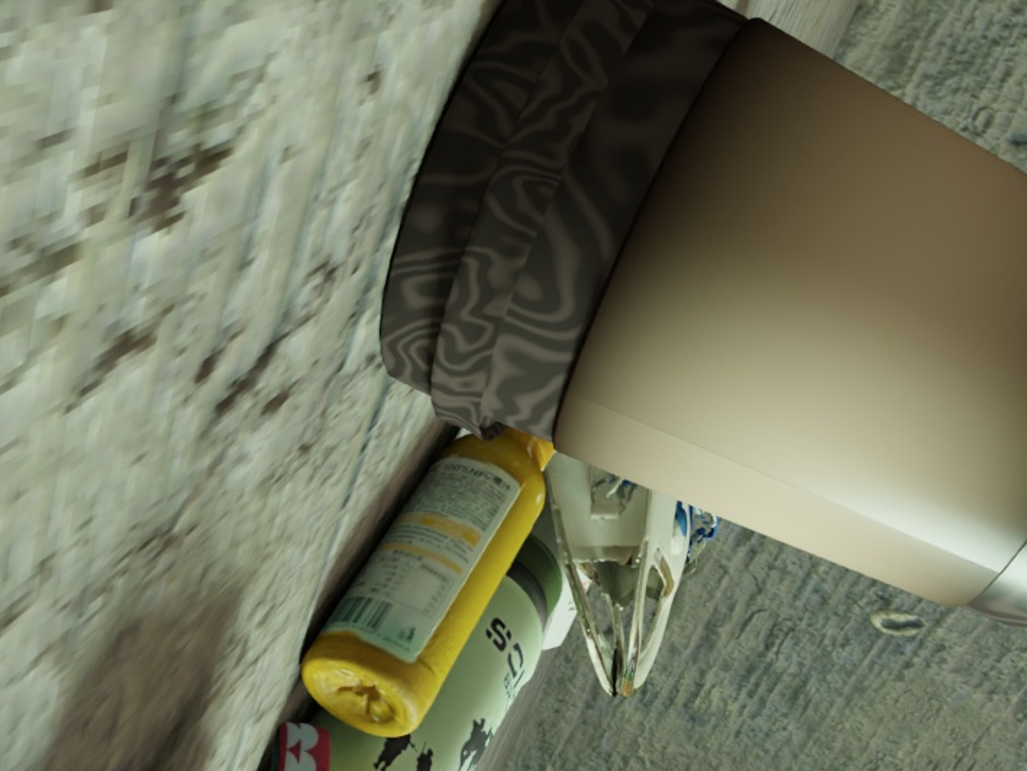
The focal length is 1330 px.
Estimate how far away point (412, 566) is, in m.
0.552
